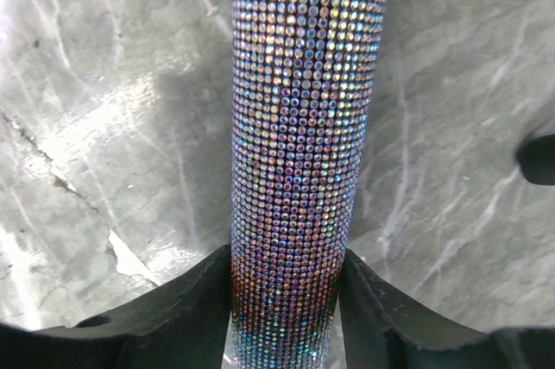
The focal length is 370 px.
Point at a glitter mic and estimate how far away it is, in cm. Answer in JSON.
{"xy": [306, 40], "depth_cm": 8.4}
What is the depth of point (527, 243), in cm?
17.6
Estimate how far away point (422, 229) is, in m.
0.16
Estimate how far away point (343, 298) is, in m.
0.13
